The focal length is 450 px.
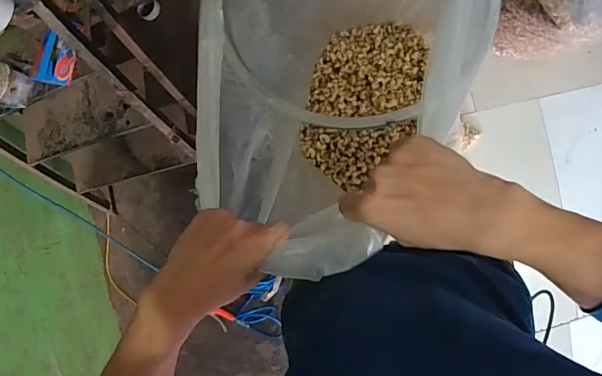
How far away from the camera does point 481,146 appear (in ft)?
4.44

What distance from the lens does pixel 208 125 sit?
468 mm

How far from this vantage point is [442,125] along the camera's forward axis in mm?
385

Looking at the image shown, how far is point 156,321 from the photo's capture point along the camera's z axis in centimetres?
37.6

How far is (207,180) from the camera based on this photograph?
451 millimetres

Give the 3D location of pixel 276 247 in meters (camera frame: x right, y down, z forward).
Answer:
(-0.022, 0.054, 0.405)

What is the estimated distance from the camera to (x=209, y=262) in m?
0.38

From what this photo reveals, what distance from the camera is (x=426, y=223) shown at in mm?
325

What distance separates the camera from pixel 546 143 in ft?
4.35

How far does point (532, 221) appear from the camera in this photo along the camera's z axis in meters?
0.31
